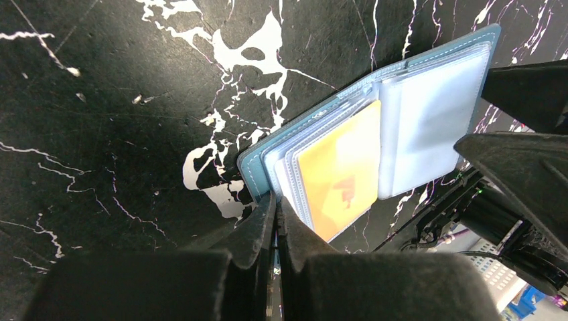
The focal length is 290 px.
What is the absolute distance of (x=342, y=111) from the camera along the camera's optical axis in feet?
0.455

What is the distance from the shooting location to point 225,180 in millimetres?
130

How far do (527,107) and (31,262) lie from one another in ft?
0.911

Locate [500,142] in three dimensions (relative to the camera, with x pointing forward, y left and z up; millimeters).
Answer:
(142, -110, 11)

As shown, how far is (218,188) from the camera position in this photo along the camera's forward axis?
0.129m

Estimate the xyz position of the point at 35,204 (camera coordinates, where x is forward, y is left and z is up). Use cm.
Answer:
(8.9, 7.6, -1.3)

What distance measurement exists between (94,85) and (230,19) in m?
0.046

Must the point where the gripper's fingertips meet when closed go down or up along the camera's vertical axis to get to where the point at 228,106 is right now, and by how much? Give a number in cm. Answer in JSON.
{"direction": "up", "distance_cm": 3.9}

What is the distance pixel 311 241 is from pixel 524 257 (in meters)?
0.354

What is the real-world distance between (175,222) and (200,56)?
71mm

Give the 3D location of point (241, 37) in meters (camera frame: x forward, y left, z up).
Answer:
(0.099, 0.013, 0.044)

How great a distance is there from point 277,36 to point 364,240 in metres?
0.212

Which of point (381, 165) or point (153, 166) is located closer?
point (153, 166)

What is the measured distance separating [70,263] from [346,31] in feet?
0.415

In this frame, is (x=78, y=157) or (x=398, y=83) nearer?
(x=78, y=157)

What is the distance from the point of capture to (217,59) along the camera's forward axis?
0.324 ft

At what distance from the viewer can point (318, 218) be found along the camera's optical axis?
0.167 metres

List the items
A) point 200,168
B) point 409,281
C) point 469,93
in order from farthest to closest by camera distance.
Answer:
point 469,93 → point 200,168 → point 409,281

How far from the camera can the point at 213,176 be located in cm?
12.4

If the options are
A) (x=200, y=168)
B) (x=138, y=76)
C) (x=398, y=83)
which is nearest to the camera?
(x=138, y=76)

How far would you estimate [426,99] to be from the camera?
0.508ft

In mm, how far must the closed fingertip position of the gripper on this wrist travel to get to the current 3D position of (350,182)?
48

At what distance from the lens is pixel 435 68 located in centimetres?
14.4

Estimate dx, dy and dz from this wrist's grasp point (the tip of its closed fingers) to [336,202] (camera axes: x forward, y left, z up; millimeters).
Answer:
(21, -36, -5)

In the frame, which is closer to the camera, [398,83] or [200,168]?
[200,168]

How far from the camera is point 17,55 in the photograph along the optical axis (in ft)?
0.229

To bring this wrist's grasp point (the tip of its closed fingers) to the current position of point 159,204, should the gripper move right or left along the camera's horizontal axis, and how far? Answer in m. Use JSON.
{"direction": "left", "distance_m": 0.046}
